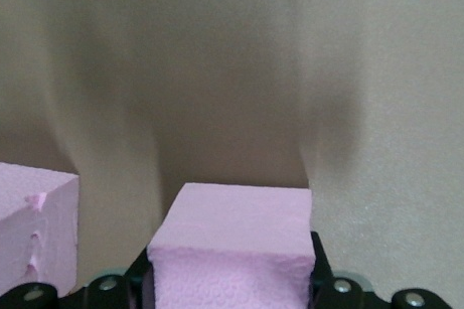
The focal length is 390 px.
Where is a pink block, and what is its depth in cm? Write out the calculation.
Pixel: (230, 252)
Edge pixels: (154, 267), (310, 272)
Apparent size = sqrt((310 - 154)^2 + (272 - 267)^2) = 156 px
True size ≈ 5.0 cm
Distance = focal length * true size / apparent size = 390 * 5.0 / 156 = 12.5 cm
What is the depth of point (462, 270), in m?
0.186
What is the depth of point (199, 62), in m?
0.182
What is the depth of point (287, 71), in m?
0.179
